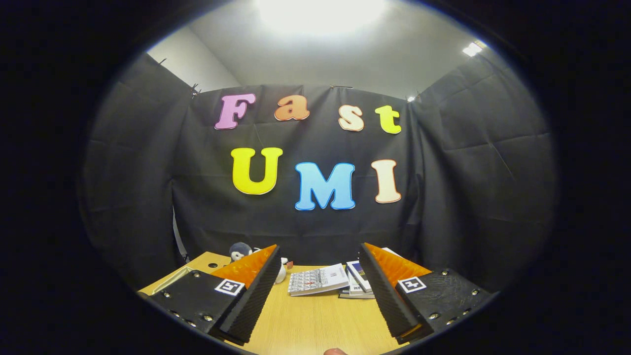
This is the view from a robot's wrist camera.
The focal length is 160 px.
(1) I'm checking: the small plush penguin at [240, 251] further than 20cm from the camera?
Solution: Yes
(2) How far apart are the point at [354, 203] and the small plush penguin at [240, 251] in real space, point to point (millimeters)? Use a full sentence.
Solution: A string stretched from the point at [354, 203] to the small plush penguin at [240, 251] would measure 682mm.
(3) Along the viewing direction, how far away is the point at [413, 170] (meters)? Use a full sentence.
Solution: Looking through the camera, the point at [413, 170] is about 0.954m away.
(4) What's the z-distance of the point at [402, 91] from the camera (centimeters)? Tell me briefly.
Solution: The point at [402, 91] appears at a camera distance of 173.4cm.
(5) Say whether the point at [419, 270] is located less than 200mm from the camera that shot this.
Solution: Yes
